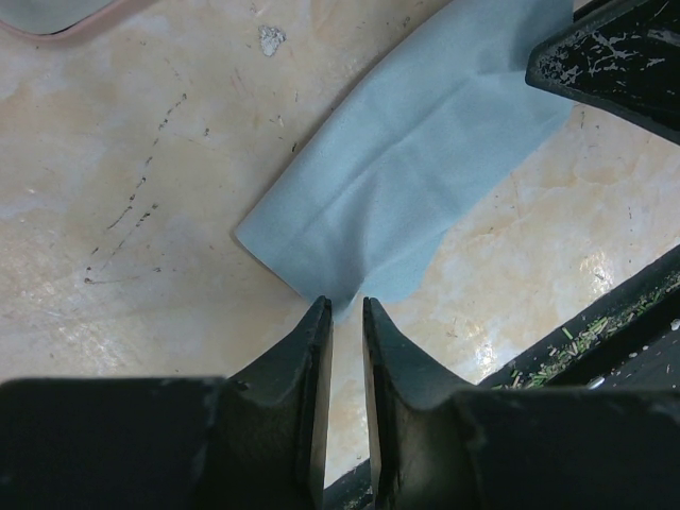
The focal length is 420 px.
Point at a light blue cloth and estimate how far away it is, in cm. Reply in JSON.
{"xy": [444, 116], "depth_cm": 15.1}
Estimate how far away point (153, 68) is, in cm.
12.5
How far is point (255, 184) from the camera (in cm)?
14.1
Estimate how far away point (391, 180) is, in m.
0.150
